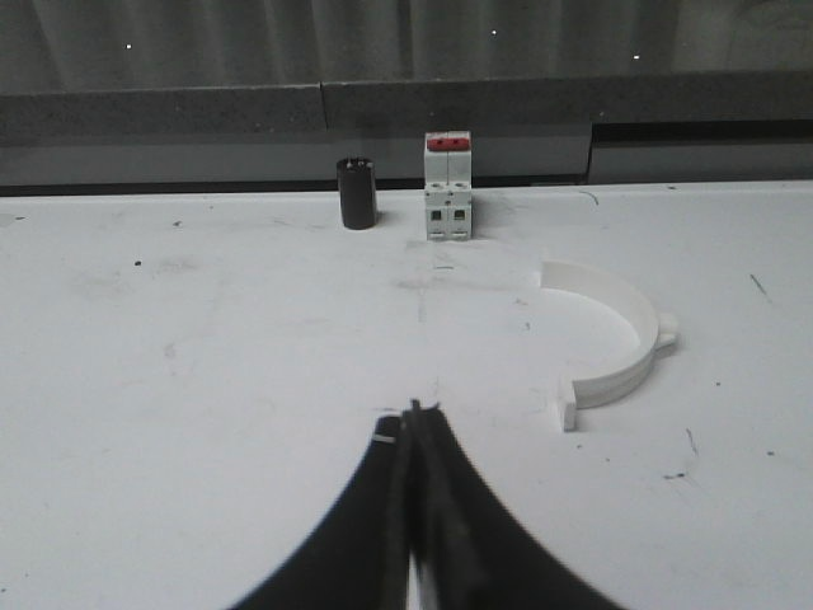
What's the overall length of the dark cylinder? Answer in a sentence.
A ruler laid along the dark cylinder would read about 5.8 cm.
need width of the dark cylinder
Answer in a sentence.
The dark cylinder is roughly 2.9 cm across.
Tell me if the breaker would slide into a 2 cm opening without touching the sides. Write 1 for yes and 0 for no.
0
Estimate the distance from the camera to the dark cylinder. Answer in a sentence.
The dark cylinder lies at roughly 48.9 cm from the camera.
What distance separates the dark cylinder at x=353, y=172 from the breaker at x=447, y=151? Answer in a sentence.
The straight-line distance between the dark cylinder at x=353, y=172 and the breaker at x=447, y=151 is 7.6 cm.
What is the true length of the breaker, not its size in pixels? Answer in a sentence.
The overall length of the breaker works out to 7.9 cm.
